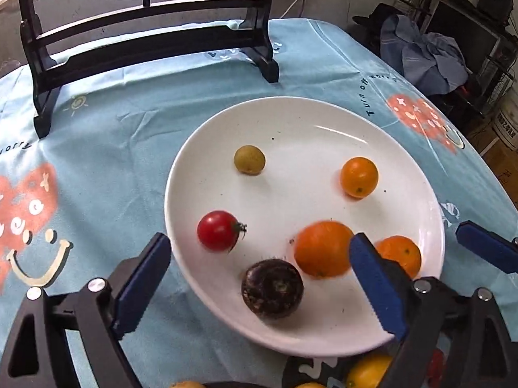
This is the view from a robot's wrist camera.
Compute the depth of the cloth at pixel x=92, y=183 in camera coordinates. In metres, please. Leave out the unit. 0.198
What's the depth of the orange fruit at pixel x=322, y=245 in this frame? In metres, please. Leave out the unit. 0.151
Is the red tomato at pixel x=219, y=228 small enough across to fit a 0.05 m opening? yes
